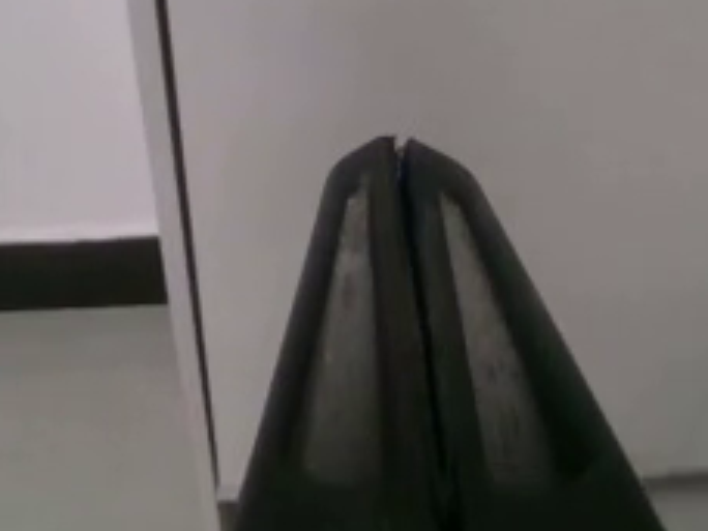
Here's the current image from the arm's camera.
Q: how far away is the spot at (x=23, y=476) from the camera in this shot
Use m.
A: That's 0.799 m.
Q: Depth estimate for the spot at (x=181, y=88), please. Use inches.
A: I'd say 15.2 in.
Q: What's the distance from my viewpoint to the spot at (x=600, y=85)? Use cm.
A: It's roughly 40.7 cm from the lens.
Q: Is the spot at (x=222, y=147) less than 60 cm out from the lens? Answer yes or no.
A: Yes.
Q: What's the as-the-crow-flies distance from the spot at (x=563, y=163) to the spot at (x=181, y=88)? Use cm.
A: About 16.4 cm.
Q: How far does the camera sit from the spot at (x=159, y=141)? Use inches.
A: Roughly 15.6 in.
